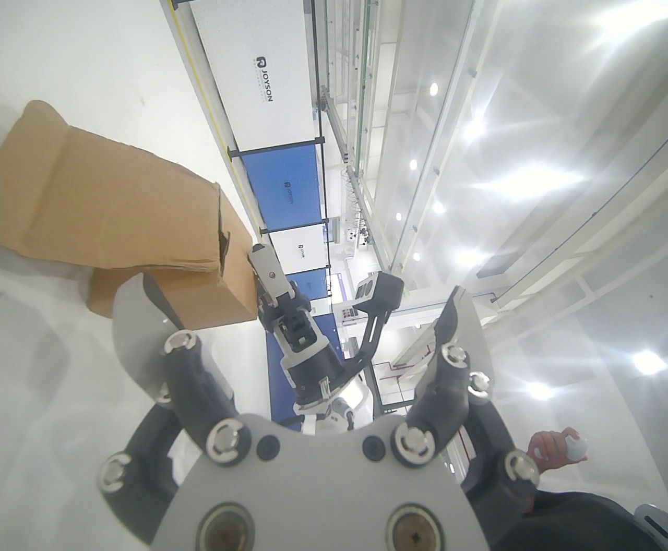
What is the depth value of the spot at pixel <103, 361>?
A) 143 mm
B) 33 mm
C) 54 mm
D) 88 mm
A
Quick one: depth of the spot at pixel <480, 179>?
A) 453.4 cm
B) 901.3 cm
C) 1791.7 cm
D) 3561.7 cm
A
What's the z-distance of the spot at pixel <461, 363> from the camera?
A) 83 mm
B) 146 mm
A
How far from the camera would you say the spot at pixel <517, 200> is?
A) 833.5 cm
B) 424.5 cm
B
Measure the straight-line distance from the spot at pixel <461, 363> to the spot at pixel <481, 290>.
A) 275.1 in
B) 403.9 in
A
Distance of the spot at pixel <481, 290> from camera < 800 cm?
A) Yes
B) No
A
